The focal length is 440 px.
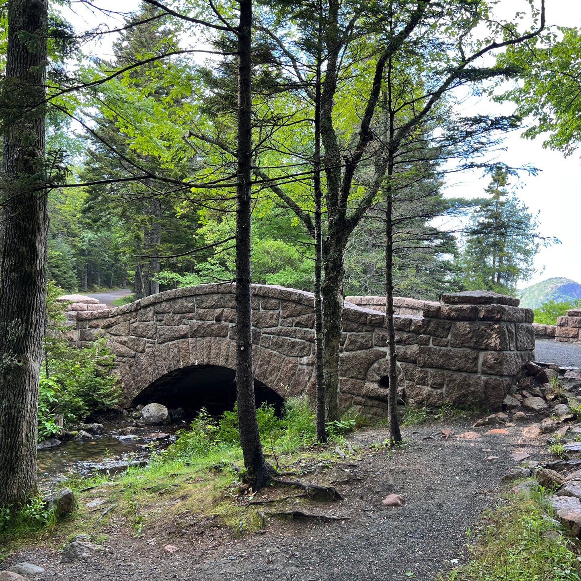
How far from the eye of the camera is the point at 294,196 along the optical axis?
267 inches

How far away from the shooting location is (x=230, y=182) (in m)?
4.30

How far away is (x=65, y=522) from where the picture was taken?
12.3 ft

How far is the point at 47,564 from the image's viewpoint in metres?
3.09

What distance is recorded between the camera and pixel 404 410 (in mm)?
6121

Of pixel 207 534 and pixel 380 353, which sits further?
pixel 380 353

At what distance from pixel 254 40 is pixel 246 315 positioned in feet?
8.10

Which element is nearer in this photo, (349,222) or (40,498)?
(40,498)

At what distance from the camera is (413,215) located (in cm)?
409

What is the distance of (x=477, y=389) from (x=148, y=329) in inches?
259

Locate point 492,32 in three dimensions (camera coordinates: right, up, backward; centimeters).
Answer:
(259, 331, -561)

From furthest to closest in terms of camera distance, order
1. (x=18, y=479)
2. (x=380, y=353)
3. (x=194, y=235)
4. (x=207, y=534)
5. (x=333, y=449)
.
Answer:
(x=194, y=235)
(x=380, y=353)
(x=333, y=449)
(x=18, y=479)
(x=207, y=534)

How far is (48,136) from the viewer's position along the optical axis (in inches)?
917

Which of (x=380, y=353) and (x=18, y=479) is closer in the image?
(x=18, y=479)

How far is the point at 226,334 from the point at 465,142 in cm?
544

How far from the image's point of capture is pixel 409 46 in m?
3.98

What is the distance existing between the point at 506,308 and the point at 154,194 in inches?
180

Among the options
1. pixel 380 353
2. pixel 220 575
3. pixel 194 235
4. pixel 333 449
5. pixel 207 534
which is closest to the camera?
pixel 220 575

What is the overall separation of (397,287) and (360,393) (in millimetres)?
9655

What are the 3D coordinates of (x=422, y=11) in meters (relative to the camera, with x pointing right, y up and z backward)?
(1.17, 2.46, -3.86)

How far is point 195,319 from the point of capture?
8.51 meters

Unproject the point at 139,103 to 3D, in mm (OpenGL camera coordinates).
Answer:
(-2428, 3017, -7027)

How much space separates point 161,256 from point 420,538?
96.6 inches
